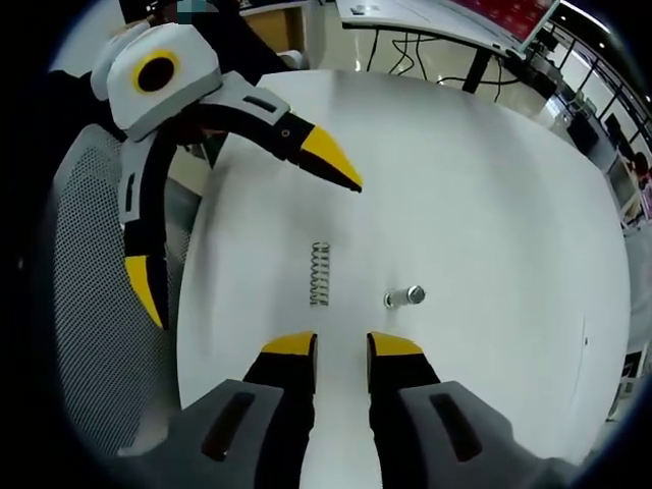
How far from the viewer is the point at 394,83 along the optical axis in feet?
0.952

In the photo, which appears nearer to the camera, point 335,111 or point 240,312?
point 240,312

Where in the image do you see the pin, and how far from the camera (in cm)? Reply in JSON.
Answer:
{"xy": [401, 296], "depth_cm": 13.2}

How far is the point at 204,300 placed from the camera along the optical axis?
0.565ft

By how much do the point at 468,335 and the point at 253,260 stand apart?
0.698 feet

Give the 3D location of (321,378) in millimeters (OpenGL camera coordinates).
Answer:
(-11, -114, -151)

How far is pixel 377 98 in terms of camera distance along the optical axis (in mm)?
269

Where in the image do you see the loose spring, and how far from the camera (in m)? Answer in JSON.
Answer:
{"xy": [319, 274], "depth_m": 0.180}

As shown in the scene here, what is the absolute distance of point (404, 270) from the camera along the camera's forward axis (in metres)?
0.182

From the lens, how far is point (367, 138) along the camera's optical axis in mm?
237

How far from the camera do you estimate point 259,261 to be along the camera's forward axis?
18.6 cm

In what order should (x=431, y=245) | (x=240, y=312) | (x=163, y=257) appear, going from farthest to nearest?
(x=431, y=245) > (x=240, y=312) > (x=163, y=257)

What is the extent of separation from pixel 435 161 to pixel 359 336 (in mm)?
209

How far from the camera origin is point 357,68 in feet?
5.213

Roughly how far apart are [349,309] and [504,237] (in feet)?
0.636

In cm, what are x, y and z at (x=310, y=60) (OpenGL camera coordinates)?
(-24.3, 176.2, -157.5)

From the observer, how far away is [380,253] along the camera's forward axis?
188 mm

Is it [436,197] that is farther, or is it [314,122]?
[314,122]

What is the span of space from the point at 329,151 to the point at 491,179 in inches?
9.07
